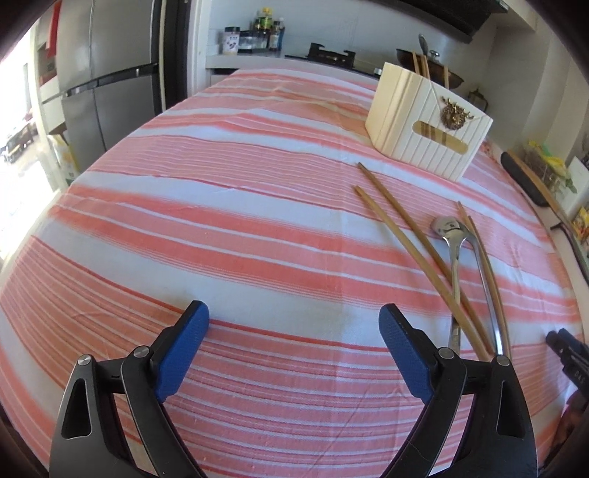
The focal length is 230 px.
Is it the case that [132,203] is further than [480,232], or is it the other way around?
[480,232]

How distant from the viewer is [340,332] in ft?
0.393

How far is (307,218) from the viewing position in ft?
0.566

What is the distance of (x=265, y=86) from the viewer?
427mm

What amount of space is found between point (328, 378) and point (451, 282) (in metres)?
0.130

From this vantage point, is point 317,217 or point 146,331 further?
point 317,217

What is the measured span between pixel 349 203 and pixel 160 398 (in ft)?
0.620

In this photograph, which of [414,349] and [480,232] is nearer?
[414,349]

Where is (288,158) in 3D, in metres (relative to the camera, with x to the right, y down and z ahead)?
(-0.004, -0.088, 0.225)

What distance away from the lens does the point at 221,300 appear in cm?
12.1

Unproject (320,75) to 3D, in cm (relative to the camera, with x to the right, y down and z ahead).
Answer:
(8.1, -49.2, 52.9)

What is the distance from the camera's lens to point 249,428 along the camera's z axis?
0.080 m

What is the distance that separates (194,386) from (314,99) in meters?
0.476

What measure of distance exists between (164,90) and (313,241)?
819 mm

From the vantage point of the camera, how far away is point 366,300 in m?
0.135

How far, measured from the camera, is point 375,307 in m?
0.133

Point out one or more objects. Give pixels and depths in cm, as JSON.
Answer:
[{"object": "pink-striped cloth", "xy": [257, 220], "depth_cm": 16.4}, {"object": "white ribbed plastic utensil holder", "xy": [429, 124], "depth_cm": 22.5}]

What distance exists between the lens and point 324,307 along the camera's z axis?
12.9cm
